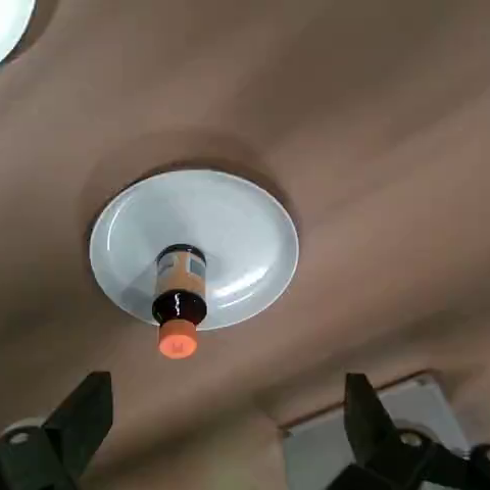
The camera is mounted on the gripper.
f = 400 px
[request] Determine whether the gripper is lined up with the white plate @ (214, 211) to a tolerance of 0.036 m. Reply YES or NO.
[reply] NO
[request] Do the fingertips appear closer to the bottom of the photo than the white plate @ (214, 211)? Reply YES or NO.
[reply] YES.
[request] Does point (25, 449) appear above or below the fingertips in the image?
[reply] In the image, point (25, 449) is below the fingertips.
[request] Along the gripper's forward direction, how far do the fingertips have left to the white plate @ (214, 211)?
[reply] 0.196 m or so.
